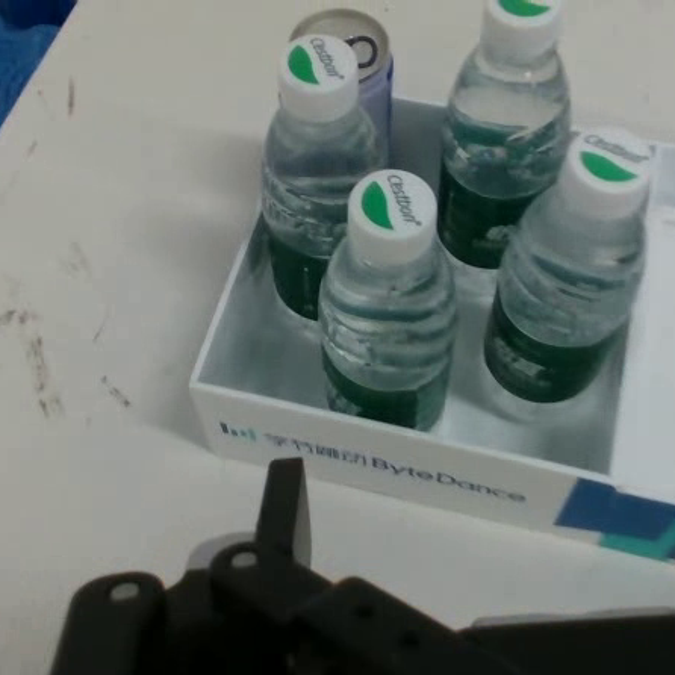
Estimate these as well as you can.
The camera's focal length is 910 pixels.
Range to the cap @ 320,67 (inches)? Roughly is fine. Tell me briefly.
The camera sees the cap @ 320,67 at a depth of 14 inches.

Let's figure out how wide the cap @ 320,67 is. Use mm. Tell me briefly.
Measured across, the cap @ 320,67 comes to 30 millimeters.

